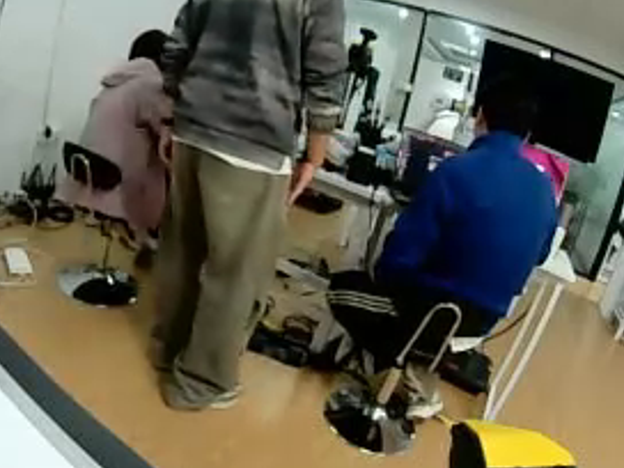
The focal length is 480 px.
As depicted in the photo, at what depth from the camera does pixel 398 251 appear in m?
1.363

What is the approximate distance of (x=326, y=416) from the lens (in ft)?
5.609

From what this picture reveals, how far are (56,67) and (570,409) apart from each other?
11.810 feet

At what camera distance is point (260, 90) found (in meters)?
1.203

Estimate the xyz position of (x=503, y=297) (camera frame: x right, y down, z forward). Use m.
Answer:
(0.581, 0.183, 1.359)

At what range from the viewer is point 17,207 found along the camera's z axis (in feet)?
7.776

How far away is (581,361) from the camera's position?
2924 millimetres

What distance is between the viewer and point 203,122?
125.2 centimetres

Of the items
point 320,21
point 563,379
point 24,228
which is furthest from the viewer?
point 563,379

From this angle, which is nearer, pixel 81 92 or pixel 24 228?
pixel 24 228

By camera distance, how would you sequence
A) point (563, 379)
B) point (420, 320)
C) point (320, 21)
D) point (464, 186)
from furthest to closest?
point (563, 379) > point (420, 320) > point (464, 186) > point (320, 21)

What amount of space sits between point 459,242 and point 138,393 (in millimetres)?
1122

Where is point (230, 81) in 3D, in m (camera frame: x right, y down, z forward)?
(-0.202, -0.399, 1.212)

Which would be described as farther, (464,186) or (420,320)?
(420,320)

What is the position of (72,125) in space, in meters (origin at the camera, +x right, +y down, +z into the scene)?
(-1.540, -0.724, 2.822)

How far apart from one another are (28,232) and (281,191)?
5.561ft

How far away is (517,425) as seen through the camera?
79.40 inches

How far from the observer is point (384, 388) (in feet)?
5.490

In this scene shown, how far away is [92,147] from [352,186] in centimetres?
98.6

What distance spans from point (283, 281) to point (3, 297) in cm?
148.2

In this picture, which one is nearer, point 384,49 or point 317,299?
point 317,299

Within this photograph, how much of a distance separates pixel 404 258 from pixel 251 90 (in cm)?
61.6

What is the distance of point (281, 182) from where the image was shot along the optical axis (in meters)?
1.331
